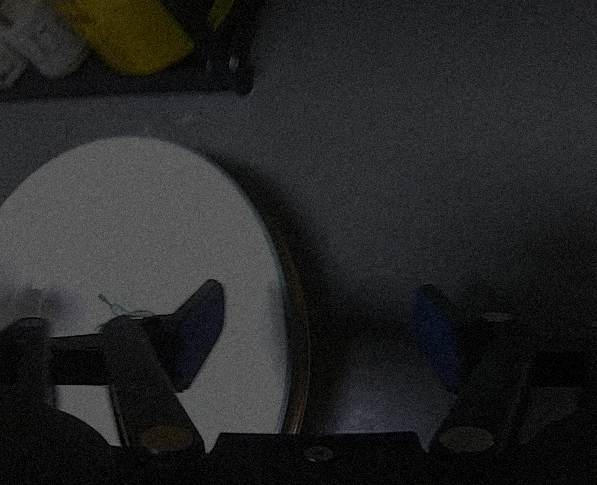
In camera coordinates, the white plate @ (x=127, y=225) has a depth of 22 cm.
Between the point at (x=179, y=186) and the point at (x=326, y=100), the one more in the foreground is the point at (x=179, y=186).
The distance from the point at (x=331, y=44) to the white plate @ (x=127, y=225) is 15 cm.
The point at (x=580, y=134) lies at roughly 20 cm from the camera.
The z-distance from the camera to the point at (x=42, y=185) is 22 cm.
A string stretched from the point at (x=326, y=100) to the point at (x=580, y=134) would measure 13 cm.
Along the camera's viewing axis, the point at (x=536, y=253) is 20 cm out.
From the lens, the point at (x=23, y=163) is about 32 cm away.
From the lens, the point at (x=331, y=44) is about 26 cm away.
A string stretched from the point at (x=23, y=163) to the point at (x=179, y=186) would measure 19 cm.
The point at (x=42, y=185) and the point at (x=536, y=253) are 22 cm apart.
